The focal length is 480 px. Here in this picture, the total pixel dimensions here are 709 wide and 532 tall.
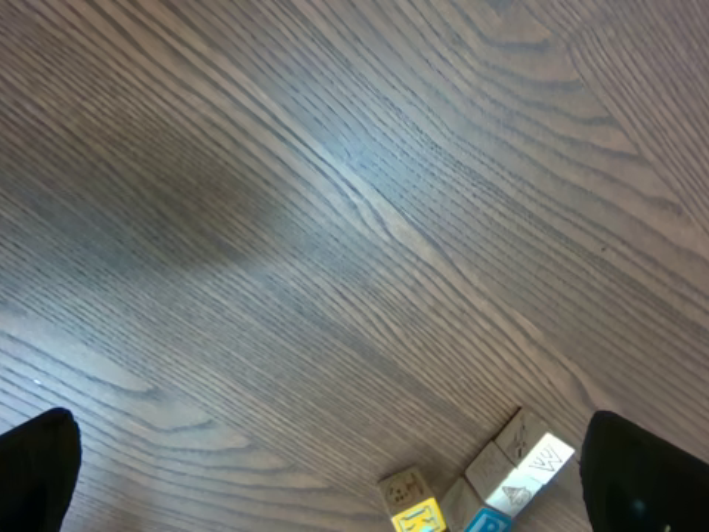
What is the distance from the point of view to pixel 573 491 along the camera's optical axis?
0.373m

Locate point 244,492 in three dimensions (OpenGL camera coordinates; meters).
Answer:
(-0.070, -0.143, -0.297)

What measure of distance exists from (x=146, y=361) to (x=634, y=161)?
1.016 feet

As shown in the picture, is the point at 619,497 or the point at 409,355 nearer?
the point at 619,497

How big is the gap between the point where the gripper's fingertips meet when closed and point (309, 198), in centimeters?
17.5

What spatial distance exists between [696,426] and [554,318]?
176 millimetres

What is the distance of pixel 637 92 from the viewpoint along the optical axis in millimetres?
288

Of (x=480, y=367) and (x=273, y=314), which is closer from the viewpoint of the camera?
(x=273, y=314)

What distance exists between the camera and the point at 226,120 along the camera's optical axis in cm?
23.2

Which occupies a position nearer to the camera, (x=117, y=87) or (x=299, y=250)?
(x=117, y=87)

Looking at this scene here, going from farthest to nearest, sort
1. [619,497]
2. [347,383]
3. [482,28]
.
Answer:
[347,383] > [482,28] > [619,497]

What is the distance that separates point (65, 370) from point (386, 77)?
8.98 inches

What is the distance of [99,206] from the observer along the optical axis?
22.7 centimetres

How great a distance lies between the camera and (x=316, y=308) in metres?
0.273

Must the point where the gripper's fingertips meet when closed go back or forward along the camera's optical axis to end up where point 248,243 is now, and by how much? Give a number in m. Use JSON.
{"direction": "forward", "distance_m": 0.157}

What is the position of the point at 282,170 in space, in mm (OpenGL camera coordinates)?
(-37, 49, -246)

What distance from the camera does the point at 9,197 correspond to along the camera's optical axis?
0.215m

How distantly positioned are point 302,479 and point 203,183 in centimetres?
19.6

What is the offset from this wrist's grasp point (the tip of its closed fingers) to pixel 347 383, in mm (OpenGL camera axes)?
(2, -38, -198)

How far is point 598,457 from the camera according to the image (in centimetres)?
8.6

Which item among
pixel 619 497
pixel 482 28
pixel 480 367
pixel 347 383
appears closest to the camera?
pixel 619 497

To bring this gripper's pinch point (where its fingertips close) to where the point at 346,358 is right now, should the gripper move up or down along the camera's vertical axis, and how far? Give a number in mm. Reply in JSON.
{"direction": "down", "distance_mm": 21}

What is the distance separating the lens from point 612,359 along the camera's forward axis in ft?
1.126

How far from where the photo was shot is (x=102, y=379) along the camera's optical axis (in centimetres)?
25.2

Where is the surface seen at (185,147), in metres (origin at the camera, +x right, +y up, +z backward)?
(-0.083, 0.058, -0.230)

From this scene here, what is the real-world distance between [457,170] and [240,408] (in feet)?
0.608

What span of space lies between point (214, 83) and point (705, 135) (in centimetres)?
29.6
